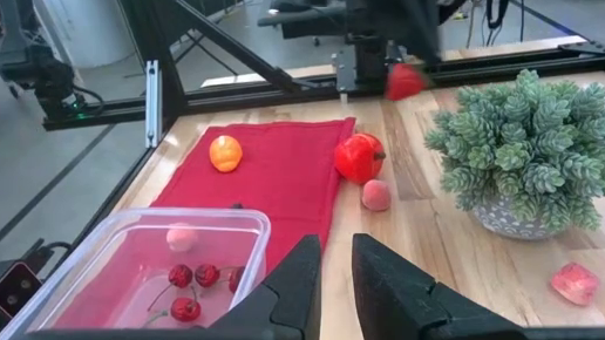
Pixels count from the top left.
Which side of the image is free of the small red cherry at [185, 307], right or left?
Answer:
right
If you moved straight from the lens to each object at the same pace, which trip, to the small red cherry at [185, 307] or the orange oval fruit at [224, 145], would be slower?
Answer:
the orange oval fruit
Hit the small red cherry at [185, 307] from its right side, as seen in the image: would it move toward the picture's middle?
Answer:
no
Working up from the photo's lower edge, would the small red cherry at [185, 307] be met sooner than the orange oval fruit at [224, 145]?
Answer:
yes
